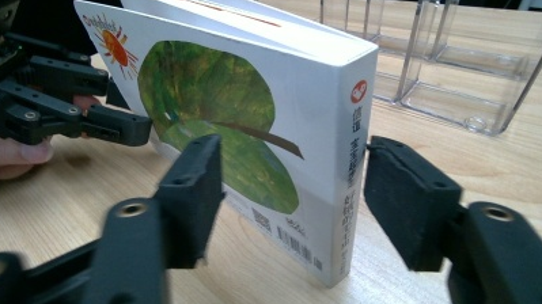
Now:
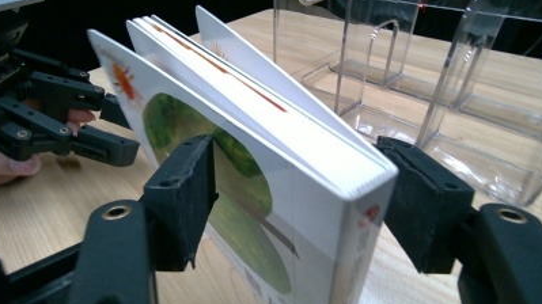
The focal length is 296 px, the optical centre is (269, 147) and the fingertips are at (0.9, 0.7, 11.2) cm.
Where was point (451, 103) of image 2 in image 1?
[427, 55]
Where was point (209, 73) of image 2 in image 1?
[205, 12]
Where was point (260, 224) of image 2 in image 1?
[264, 142]
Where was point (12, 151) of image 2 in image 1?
[23, 134]
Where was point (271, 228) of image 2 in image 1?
[275, 141]
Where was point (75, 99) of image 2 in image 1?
[78, 84]
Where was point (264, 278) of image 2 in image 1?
[271, 206]
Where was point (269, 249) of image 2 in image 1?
[275, 166]
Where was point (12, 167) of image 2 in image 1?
[24, 156]
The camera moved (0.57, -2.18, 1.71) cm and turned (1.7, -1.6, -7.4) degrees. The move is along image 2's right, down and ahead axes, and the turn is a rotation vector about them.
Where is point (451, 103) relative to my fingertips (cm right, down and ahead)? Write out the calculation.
Same point in image 1: (427, 55)
Lens distortion: small
Corrected for the turn = (427, 55) rotated by (-1.7, 1.6, 7.4) degrees = (447, 85)
Disparity in y = 85 - 103 = -18 px
Pixels from centre = 85 - 147 = -62 px
Depth = (focal length * move down - pixels from centre * move ahead) / disparity = (296 * (-2.18) - (-62) * 1.71) / (-18) = (-645.28 - (-106.02)) / (-18) = -539.26 / (-18) = 30.0 cm
Right of the camera = (x - centre x) * depth / focal length = (451 - 269) * 30.0 / 296 = 18.4 cm
Down from the camera = (y - centre y) * depth / focal length = (103 - 147) * 30.0 / 296 = -4.5 cm
From the fingertips = (right, down, depth) - fingertips = (18.4, -4.5, 30.0) - (0.9, 0.7, 11.2) = (17.5, -5.2, 18.8) cm
Between the fingers? no
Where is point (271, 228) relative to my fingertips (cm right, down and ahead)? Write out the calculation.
Same point in image 1: (275, 141)
Lens distortion: small
Corrected for the turn = (275, 141) rotated by (-1.7, 1.6, 7.4) degrees = (283, 151)
Disparity in y = 151 - 228 = -77 px
Pixels from centre = 151 - 147 = 4 px
Depth = (focal length * move down - pixels from centre * move ahead) / disparity = (296 * (-2.18) - 4 * 1.71) / (-77) = (-645.28 - 6.84) / (-77) = -652.12 / (-77) = 8.5 cm
Right of the camera = (x - centre x) * depth / focal length = (271 - 269) * 8.5 / 296 = 0.1 cm
Down from the camera = (y - centre y) * depth / focal length = (228 - 147) * 8.5 / 296 = 2.3 cm
From the fingertips = (right, down, depth) - fingertips = (0.1, 2.3, 8.5) - (0.9, 0.7, 11.2) = (-0.8, 1.6, -2.7) cm
Between the fingers? maybe
